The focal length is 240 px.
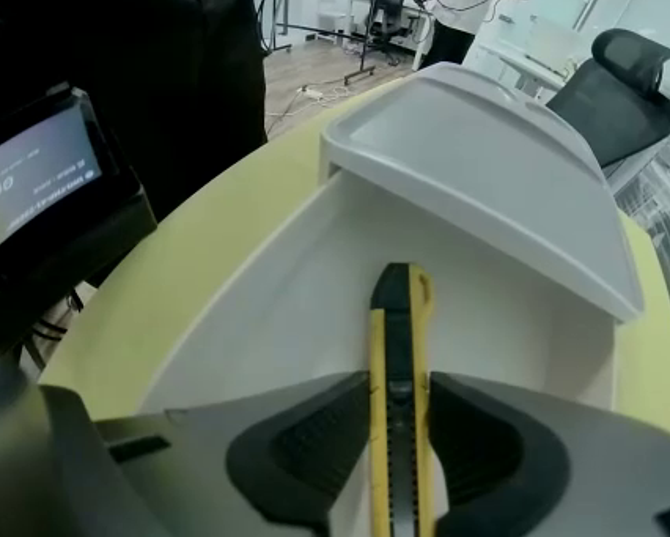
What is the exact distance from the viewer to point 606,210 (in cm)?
9.4

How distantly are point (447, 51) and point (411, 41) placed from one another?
184.1 cm

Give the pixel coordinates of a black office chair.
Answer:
[618, 93]

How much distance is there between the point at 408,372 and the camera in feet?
0.331

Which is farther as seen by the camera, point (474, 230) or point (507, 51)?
point (507, 51)

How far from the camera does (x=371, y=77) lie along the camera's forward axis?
1862 millimetres

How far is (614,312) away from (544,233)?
0.196 ft

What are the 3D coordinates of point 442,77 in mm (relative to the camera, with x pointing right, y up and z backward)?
(85, 170, -157)

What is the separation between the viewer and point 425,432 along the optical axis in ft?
0.306

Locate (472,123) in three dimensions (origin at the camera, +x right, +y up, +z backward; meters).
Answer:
(0.091, 0.102, -0.128)

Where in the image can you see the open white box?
[290,281]

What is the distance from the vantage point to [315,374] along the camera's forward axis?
0.444ft

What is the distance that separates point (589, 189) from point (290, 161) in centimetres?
25.6

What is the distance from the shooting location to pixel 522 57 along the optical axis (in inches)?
26.20

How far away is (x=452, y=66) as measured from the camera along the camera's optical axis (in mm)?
182

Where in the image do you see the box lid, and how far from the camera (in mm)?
[478,170], 103 mm

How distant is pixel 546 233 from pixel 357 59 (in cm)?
305.2

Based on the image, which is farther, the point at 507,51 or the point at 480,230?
the point at 507,51

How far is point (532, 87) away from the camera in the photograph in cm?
64.7

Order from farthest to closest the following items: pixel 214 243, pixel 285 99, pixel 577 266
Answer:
pixel 285 99, pixel 214 243, pixel 577 266
